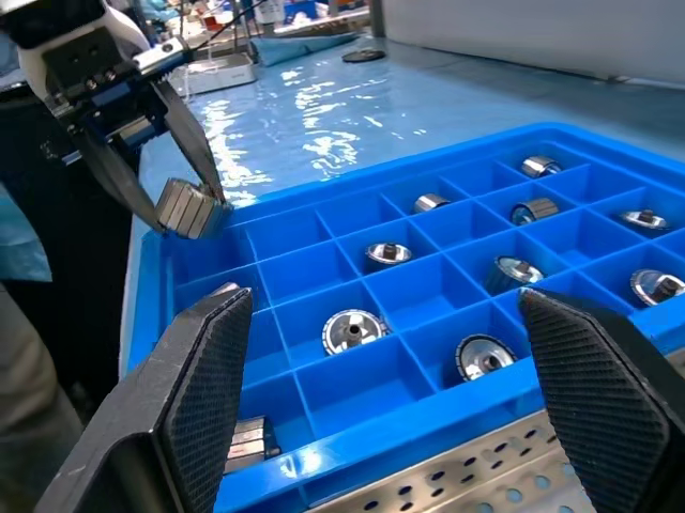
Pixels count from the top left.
Of point column 170, row 270 and point column 671, row 390, which is a longer way from the camera?
point column 170, row 270
Could you figure out which of point column 500, row 172 and point column 395, row 275 is farther away?
point column 500, row 172
Is point column 381, row 434 nearer to the point the photo was taken from than point column 379, row 270? Reply YES or NO.
YES
please estimate depth for point column 48, row 97
Round it. Write numbers in words.
nine inches
Could you work out the distance between point column 48, row 97 and point column 379, row 270? Round it. Write numbers in words.
eight inches
how far apart point column 671, row 390 and point column 170, row 270
Round it. Write numbers in words.
ten inches
